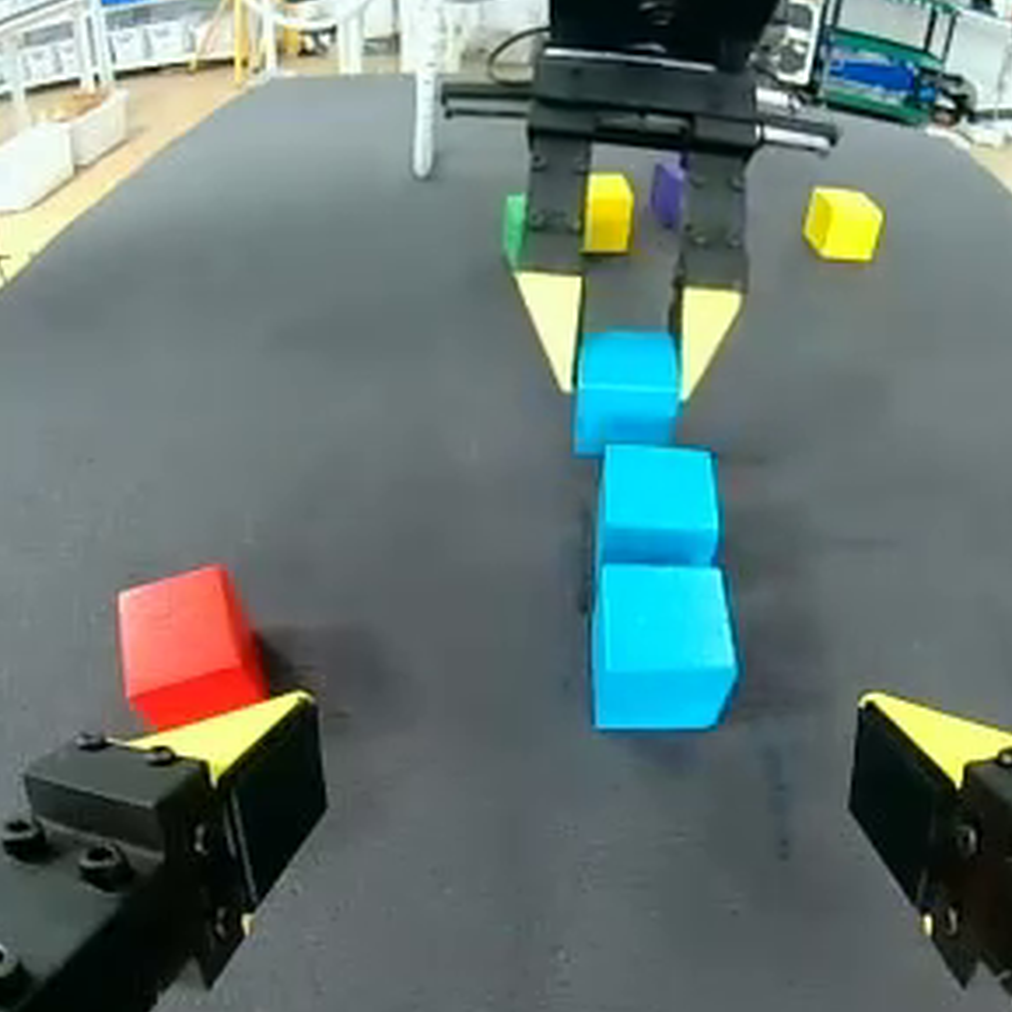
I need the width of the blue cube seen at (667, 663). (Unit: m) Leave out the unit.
0.031

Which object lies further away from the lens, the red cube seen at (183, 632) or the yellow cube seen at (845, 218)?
yellow cube

